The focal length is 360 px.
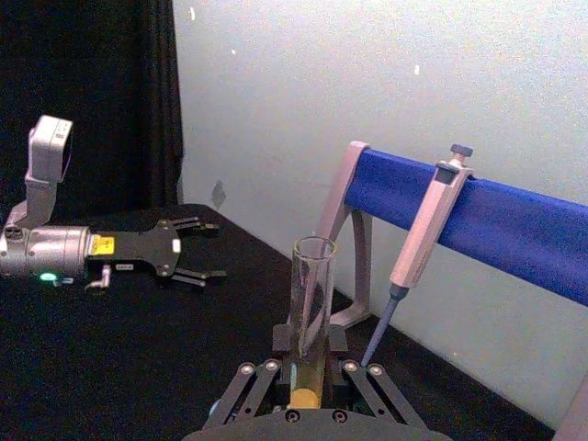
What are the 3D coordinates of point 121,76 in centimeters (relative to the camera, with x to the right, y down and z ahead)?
(-42.3, -35.8, 89.2)

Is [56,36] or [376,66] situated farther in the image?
[56,36]

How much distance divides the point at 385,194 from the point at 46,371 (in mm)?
419

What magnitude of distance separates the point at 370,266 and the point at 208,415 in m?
0.28

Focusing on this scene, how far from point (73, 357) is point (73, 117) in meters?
0.65

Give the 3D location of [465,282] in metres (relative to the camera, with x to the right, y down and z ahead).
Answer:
(0.220, 0.078, 0.456)

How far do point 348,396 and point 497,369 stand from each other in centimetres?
40.6

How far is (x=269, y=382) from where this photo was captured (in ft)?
0.41

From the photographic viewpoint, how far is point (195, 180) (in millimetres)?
984

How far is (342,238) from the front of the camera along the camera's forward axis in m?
0.61

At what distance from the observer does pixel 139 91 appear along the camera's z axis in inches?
36.68

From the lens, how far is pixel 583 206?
26.6 centimetres

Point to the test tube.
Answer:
(312, 285)

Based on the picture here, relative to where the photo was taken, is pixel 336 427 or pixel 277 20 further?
pixel 277 20

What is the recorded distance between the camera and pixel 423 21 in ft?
1.45

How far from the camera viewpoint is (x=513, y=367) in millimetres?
428

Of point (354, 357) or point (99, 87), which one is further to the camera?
point (99, 87)

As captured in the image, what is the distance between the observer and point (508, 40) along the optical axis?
37.8 cm
